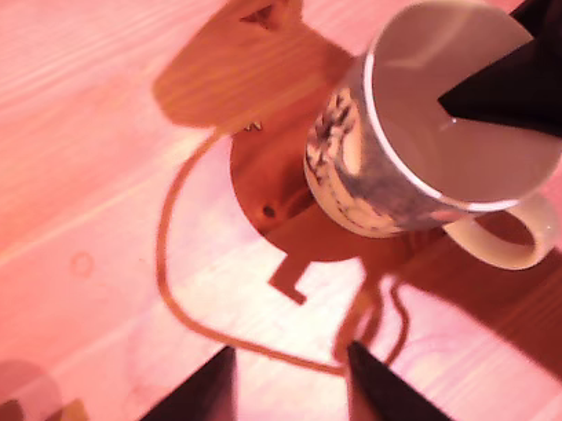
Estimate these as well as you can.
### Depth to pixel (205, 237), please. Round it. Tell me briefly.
Estimated at 27cm.

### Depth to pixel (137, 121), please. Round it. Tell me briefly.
Estimated at 27cm.

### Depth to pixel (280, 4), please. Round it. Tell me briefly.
Estimated at 31cm.

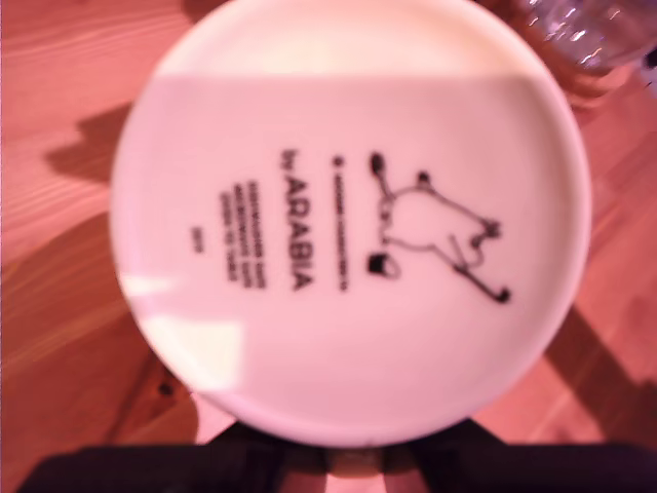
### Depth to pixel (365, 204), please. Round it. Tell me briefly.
Estimated at 7cm.

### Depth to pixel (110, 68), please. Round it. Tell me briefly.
Estimated at 25cm.

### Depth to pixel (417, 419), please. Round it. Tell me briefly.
Estimated at 7cm.

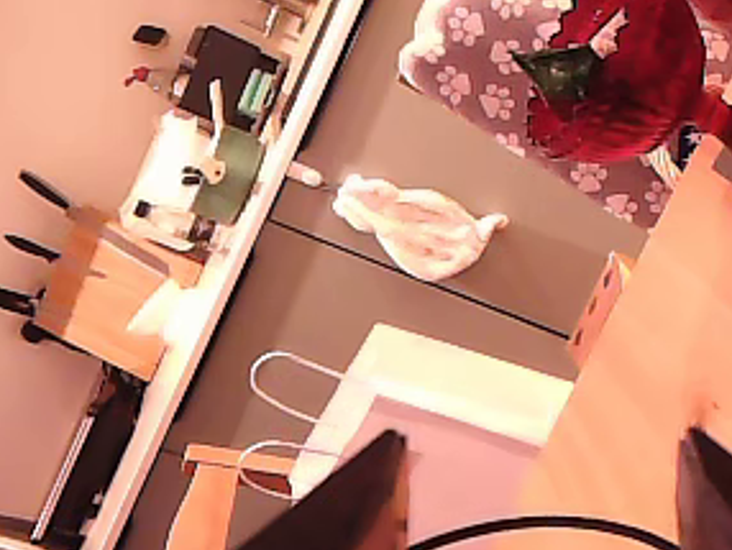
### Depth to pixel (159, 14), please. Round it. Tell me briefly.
Estimated at 230cm.

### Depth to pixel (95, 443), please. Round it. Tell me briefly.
Estimated at 238cm.

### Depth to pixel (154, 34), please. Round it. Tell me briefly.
Estimated at 231cm.

